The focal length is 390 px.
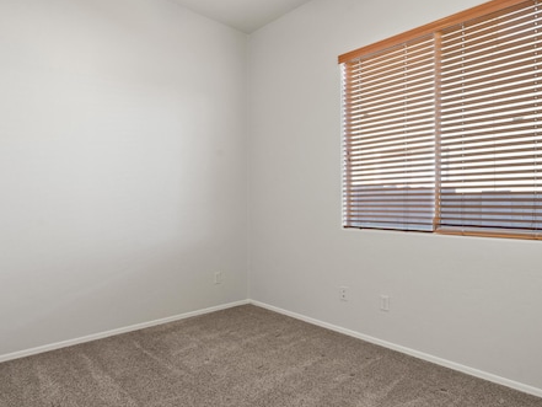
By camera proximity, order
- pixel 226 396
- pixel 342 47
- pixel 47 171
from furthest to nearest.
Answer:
pixel 342 47
pixel 47 171
pixel 226 396

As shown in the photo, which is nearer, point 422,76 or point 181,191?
point 422,76

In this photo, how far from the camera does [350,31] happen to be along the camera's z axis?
3.10 m

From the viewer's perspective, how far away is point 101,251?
296 cm

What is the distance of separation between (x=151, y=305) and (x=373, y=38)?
279 cm

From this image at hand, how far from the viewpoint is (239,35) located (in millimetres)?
3962

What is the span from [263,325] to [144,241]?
4.09 feet

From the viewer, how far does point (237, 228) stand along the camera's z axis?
3962 millimetres

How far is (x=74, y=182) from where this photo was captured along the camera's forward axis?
2.81 meters

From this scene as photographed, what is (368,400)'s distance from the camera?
2.10m

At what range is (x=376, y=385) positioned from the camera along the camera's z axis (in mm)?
2280

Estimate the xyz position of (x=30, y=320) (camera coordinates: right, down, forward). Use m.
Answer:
(-1.69, 0.82, 2.60)

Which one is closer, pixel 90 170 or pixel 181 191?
pixel 90 170

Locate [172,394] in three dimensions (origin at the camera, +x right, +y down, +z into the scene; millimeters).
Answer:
(-550, 1059, 2112)

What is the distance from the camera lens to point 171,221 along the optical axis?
11.2 ft

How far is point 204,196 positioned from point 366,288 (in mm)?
1682

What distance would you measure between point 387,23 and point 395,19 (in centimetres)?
6

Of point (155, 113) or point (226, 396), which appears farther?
point (155, 113)

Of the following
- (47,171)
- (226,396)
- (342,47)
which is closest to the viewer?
(226,396)

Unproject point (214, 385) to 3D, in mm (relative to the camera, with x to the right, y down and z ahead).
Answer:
(-333, 1058, 2226)

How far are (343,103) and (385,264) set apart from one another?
1.32 m

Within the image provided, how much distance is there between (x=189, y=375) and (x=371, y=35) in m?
2.71

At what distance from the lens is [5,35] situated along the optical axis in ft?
8.12
